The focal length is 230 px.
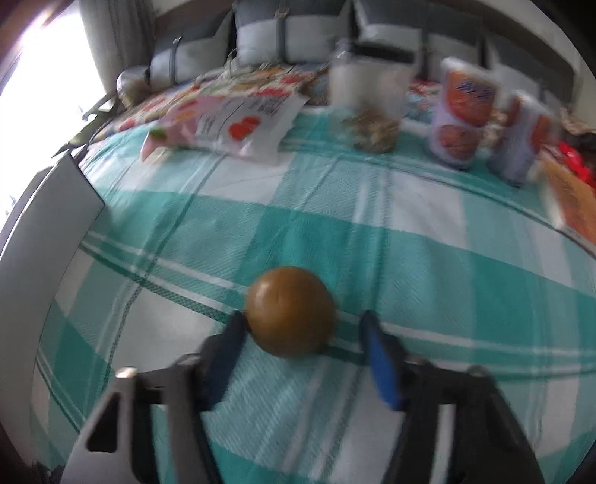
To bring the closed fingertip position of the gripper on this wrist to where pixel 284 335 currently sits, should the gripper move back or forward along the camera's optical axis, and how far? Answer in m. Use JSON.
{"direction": "back", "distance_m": 0.035}

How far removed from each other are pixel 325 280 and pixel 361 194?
84mm

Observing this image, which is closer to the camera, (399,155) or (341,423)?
(341,423)

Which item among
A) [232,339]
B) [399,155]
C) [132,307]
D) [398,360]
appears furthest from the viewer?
[399,155]

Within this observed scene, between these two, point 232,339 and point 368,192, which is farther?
point 368,192

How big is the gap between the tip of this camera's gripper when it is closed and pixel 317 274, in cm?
3.2

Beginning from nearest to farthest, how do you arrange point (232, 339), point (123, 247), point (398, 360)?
1. point (398, 360)
2. point (232, 339)
3. point (123, 247)

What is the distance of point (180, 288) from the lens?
0.149 m

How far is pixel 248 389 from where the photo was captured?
112 millimetres

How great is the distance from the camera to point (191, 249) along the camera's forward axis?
0.166 meters

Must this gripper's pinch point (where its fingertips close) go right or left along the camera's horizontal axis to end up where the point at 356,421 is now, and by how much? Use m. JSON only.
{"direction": "right", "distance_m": 0.029}

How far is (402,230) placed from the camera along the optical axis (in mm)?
160

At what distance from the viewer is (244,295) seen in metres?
0.143

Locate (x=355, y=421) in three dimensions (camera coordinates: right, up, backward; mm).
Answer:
(29, -90, -99)

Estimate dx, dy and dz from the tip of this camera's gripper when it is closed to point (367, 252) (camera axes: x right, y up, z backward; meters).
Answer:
(0.044, 0.039, -0.023)

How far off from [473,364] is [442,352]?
0.089 ft

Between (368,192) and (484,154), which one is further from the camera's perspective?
(484,154)

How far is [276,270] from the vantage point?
105 mm

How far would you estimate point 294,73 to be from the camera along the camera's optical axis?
25.02 inches

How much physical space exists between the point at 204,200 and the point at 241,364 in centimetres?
14.6

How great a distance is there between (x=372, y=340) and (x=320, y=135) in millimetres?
225

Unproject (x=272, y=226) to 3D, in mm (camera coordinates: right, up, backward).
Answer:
(-22, 22, -170)

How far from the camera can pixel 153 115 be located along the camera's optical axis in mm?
607

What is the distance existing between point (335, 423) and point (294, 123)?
0.300 meters

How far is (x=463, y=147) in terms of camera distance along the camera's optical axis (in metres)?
0.178

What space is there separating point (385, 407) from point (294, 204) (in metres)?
0.158

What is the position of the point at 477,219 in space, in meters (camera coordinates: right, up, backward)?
(0.159, 0.034, -0.162)
